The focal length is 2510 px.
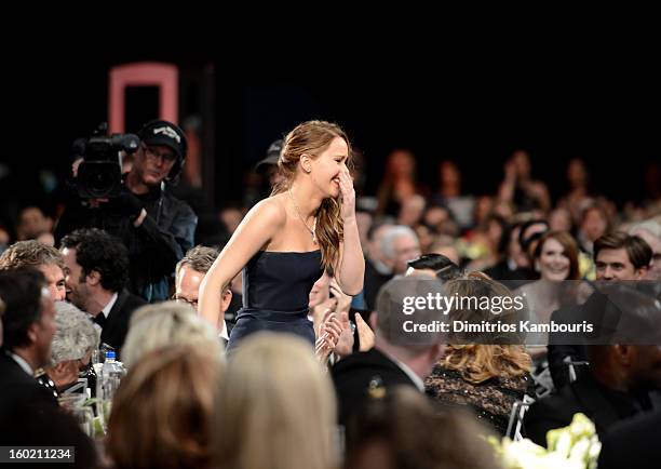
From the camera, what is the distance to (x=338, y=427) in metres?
6.96

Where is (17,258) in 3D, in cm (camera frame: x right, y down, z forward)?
(-126, 10, 1012)

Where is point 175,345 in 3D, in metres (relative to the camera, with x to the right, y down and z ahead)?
(-0.38, 0.27, 6.09)

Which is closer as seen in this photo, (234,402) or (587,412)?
(234,402)

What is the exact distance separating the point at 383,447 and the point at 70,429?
163cm

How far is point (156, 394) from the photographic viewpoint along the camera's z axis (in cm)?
566

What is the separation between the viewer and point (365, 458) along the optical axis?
17.0 ft

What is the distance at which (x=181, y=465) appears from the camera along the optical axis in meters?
5.67

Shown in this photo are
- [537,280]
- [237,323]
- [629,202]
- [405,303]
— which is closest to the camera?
[405,303]

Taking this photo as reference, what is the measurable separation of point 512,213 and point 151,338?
49.4 ft

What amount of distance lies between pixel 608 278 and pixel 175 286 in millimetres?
2334

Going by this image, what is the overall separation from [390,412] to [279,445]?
265 millimetres

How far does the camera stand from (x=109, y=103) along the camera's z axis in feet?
78.8

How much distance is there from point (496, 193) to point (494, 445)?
21377 mm

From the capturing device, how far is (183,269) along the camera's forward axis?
1052 cm

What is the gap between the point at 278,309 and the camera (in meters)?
9.06

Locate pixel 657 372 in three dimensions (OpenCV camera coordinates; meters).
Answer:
(0.98, 0.41, 7.53)

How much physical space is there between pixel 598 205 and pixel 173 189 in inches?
147

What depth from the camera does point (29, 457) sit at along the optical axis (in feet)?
21.2

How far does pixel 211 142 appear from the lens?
24469mm

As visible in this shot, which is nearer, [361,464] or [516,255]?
[361,464]

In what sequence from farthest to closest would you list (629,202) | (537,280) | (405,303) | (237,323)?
(629,202) > (537,280) > (237,323) > (405,303)

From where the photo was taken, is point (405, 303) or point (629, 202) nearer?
point (405, 303)
